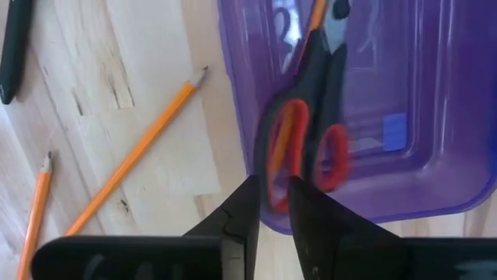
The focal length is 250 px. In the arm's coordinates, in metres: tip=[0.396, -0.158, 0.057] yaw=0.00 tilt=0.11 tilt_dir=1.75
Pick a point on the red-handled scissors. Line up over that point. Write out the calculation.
Red-handled scissors: pixel (306, 148)
Spot straight below the gripper: (269, 159)
Error right in the picture ~ 0.023 m
Error up in the picture ~ 0.003 m
Picture right, in the arm's axes = (cos(yaw), sin(yaw)) = (cos(0.00), sin(0.00)) = (1.000, 0.000)
Picture up, in the arm's axes = (-sin(yaw), cos(yaw)) = (0.000, 1.000)
Move = error right * picture right + error up * picture up = 0.023 * (1.000, 0.000) + 0.003 * (0.000, 1.000) = (0.023, 0.003) m
New position = tip + move = (0.396, -0.158) + (0.023, 0.003) = (0.419, -0.155) m
Length of the move = sqrt(0.023**2 + 0.003**2) = 0.023 m
Lined up before the move (within 0.02 m)? 0.023 >= 0.02, so no
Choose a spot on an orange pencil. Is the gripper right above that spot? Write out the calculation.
Orange pencil: pixel (318, 12)
Spot straight below the gripper: (269, 159)
Error right in the picture ~ 0.027 m
Error up in the picture ~ 0.082 m
Picture right, in the arm's axes = (cos(yaw), sin(yaw)) = (cos(0.00), sin(0.00)) = (1.000, 0.000)
Picture up, in the arm's axes = (-sin(yaw), cos(yaw)) = (0.000, 1.000)
Move = error right * picture right + error up * picture up = 0.027 * (1.000, 0.000) + 0.082 * (0.000, 1.000) = (0.027, 0.082) m
New position = tip + move = (0.396, -0.158) + (0.027, 0.082) = (0.423, -0.076) m
Length of the move = sqrt(0.027**2 + 0.082**2) = 0.086 m
Lined up (within 0.02 m)? 0.086 >= 0.02, so no
